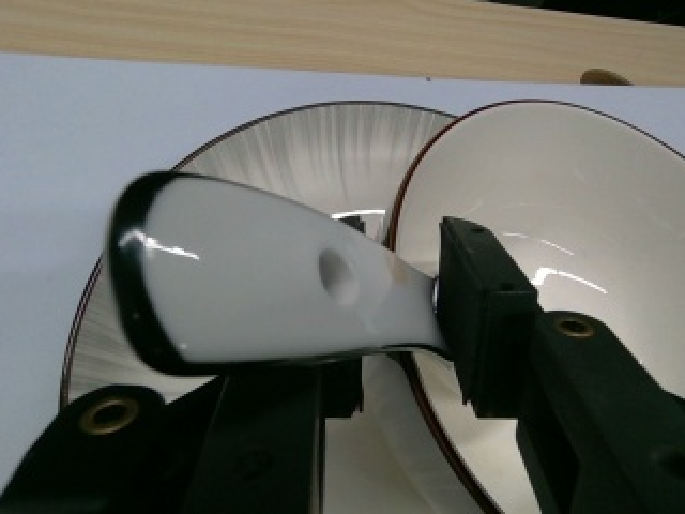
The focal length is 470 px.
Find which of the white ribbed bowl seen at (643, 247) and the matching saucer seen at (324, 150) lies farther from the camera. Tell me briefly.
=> The matching saucer is the more distant one.
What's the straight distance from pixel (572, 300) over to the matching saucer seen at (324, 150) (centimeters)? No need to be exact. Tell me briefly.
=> It's about 10cm.
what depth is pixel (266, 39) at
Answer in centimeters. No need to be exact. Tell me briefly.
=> Roughly 25cm.
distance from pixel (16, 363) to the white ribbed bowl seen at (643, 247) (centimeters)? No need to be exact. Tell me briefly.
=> Straight line: 19cm.
